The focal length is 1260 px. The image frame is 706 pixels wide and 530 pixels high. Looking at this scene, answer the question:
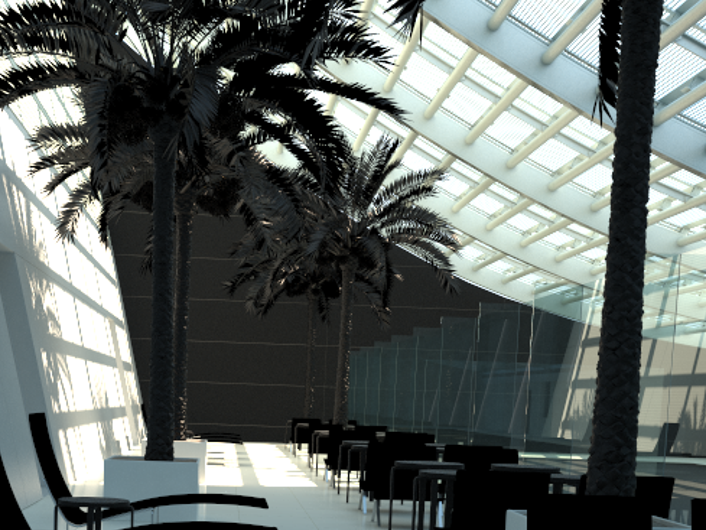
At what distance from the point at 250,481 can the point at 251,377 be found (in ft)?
59.9

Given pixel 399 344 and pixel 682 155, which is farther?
pixel 399 344

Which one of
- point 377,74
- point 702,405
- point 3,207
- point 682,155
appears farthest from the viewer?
point 377,74

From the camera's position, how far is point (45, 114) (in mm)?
26095

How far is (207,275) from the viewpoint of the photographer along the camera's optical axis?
126 ft

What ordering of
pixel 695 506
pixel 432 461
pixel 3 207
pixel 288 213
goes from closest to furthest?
1. pixel 695 506
2. pixel 432 461
3. pixel 3 207
4. pixel 288 213

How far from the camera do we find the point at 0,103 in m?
13.4

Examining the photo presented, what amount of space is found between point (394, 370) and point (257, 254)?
3.90 metres

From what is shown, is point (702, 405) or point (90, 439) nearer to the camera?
point (702, 405)

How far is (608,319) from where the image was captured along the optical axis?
331 inches

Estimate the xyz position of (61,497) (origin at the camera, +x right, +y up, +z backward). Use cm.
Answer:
(-250, -195, -1058)

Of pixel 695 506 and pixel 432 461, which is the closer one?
pixel 695 506

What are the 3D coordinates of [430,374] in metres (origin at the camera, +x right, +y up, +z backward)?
(1.35, -1.87, -22.04)

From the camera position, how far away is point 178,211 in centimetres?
1973

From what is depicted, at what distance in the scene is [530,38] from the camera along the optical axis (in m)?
20.6

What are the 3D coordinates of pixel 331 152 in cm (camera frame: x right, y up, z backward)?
(-24, 112, -1372)

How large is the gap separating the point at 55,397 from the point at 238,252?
10019 millimetres

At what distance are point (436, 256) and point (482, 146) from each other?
2489 mm

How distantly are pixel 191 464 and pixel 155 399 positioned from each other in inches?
37.3

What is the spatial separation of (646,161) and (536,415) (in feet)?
17.9

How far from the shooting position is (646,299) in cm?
1083

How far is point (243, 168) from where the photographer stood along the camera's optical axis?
18.4 meters

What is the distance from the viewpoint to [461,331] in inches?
759
